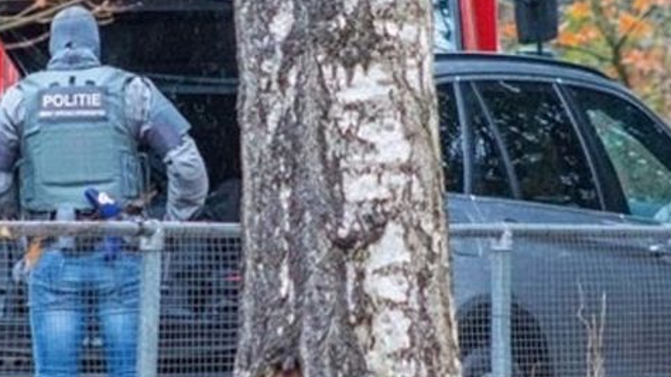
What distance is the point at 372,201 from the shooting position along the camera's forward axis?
56.0 ft

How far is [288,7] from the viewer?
17281 mm

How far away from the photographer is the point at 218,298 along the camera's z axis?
20671 mm

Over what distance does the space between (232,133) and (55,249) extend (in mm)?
4691

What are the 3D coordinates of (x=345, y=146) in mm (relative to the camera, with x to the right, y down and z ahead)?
(33, -141, 17102)

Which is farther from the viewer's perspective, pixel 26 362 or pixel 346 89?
pixel 26 362

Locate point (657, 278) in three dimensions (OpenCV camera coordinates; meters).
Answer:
(1.43, 0.40, 22.85)

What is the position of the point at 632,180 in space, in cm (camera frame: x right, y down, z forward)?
(139, -4, 2412)

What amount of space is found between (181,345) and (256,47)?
319 cm

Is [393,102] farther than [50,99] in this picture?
No

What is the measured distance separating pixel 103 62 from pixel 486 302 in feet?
9.66

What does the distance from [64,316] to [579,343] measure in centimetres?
317

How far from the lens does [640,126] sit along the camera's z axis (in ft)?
79.1

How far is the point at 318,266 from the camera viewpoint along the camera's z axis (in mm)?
17196

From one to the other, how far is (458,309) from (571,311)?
2.44ft

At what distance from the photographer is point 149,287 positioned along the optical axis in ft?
65.7

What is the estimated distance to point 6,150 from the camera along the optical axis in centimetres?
2097

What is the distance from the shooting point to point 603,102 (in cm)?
2386

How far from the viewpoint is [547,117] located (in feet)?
76.5

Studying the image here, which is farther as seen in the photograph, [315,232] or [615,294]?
[615,294]

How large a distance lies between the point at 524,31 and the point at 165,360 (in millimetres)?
8283
